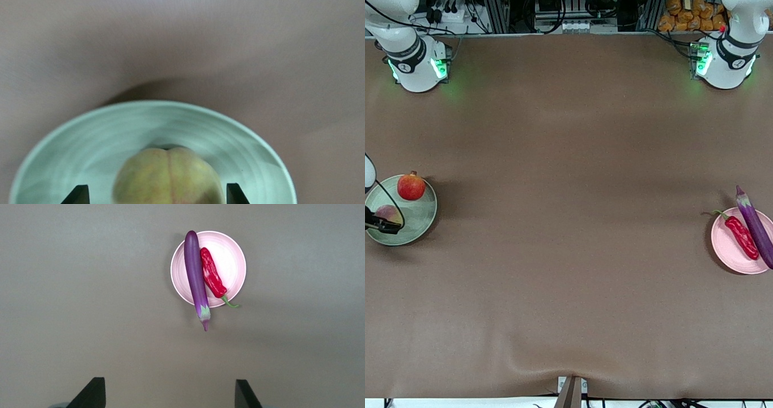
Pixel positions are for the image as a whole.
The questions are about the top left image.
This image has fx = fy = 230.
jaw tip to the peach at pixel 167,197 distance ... 2 cm
